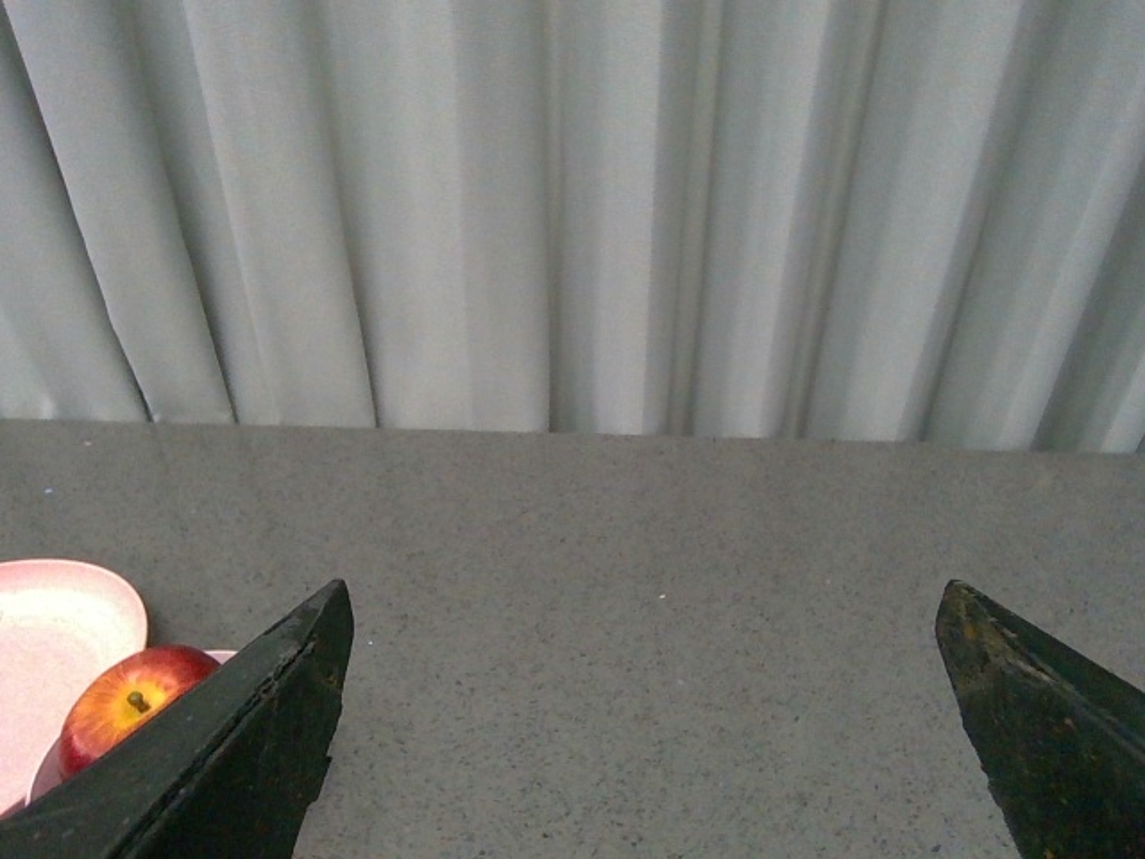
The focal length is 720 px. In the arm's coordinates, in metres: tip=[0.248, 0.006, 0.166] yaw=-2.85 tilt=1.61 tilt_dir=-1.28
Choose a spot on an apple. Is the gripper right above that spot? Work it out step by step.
Apple: pixel (126, 704)
Spot straight below the gripper: below the picture
Offset right in the picture ≈ -0.203 m
Offset up in the picture ≈ 0.133 m
Picture right, in the arm's axes = (cos(yaw), sin(yaw)) = (cos(-2.85), sin(-2.85)) = (-0.958, -0.287)
Picture up, in the arm's axes = (-sin(yaw), cos(yaw)) = (0.287, -0.958)
Move = offset right × picture right + offset up × picture up = -0.203 × (-0.958, -0.287) + 0.133 × (0.287, -0.958) = (0.233, -0.069) m
Target = tip + move = (0.248, 0.006) + (0.233, -0.069) = (0.481, -0.063) m
Length of the move = √(0.233² + (-0.069)²) = 0.243 m
Lined up (within 0.02 m)? 0.243 ≥ 0.02, so no
